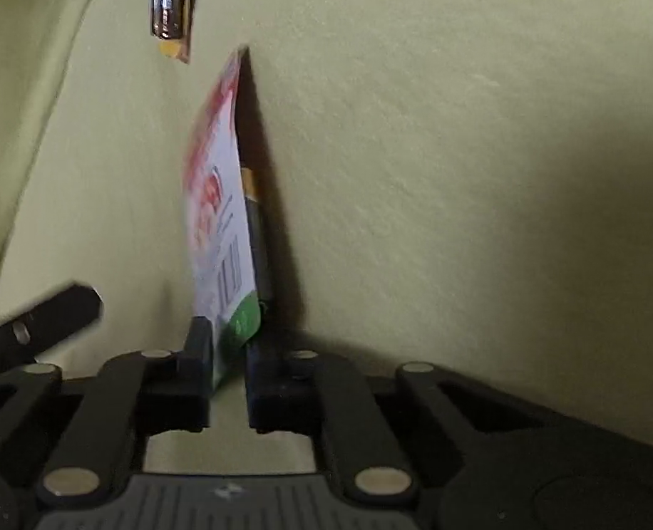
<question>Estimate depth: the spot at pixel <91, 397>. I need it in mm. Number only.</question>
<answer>78</answer>
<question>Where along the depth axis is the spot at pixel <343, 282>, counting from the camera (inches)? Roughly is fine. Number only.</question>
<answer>6</answer>
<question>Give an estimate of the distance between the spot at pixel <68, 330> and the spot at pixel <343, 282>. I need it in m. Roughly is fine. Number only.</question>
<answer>0.12</answer>
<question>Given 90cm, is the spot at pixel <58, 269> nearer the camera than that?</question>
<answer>Yes.</answer>
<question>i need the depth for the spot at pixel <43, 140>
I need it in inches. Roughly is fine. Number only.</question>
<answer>22</answer>
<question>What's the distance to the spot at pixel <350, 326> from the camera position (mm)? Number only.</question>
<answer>139</answer>
